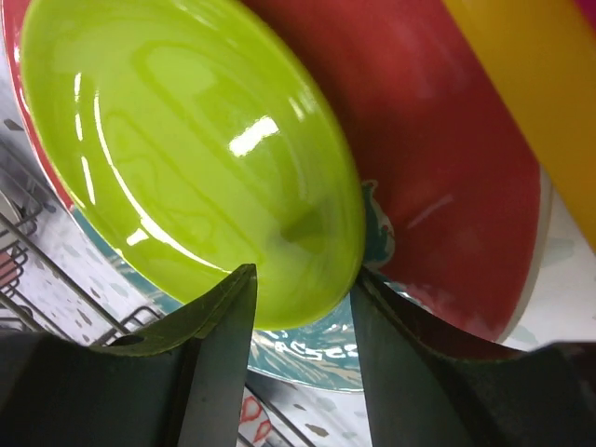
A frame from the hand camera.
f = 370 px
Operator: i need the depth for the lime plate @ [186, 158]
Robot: 15.6 centimetres.
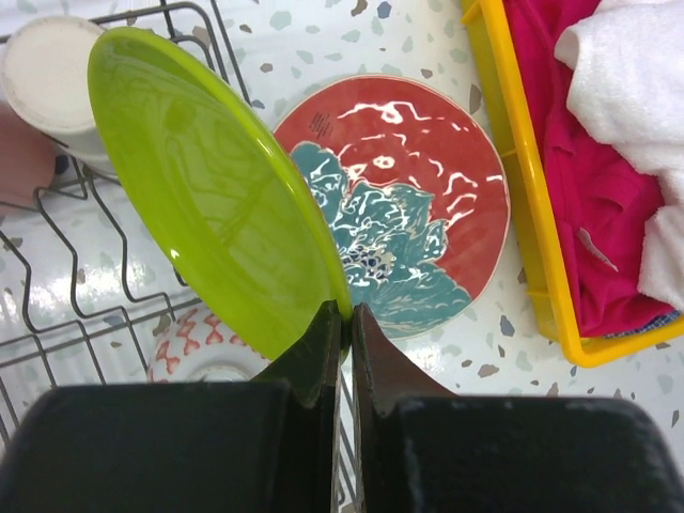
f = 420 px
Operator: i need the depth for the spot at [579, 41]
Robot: 26.0 centimetres.
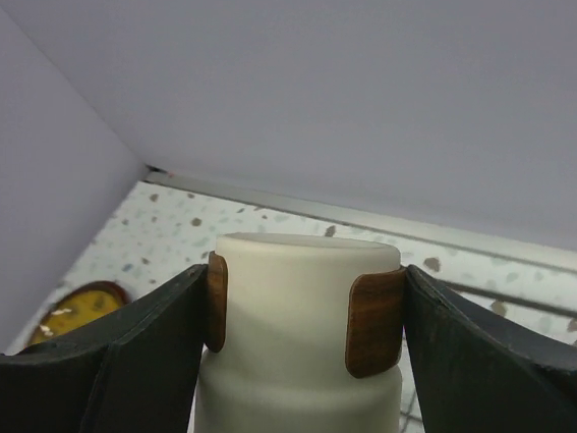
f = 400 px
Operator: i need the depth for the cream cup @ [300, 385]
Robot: 10.4 centimetres.
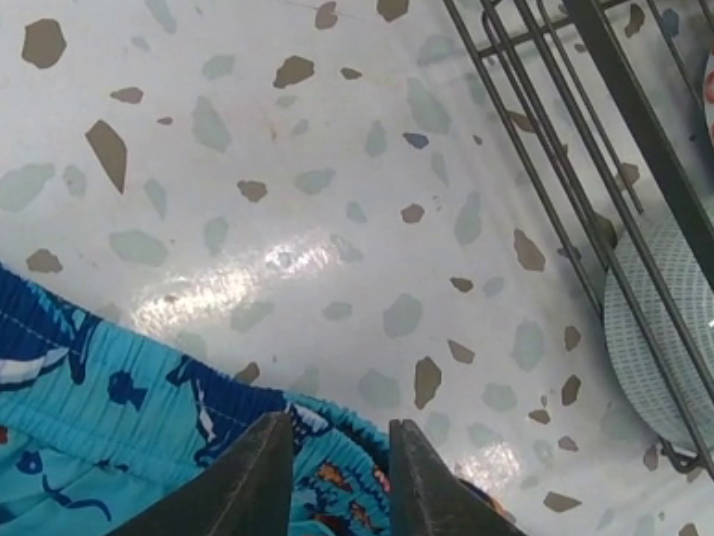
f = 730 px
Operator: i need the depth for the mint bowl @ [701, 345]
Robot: 26.0 centimetres.
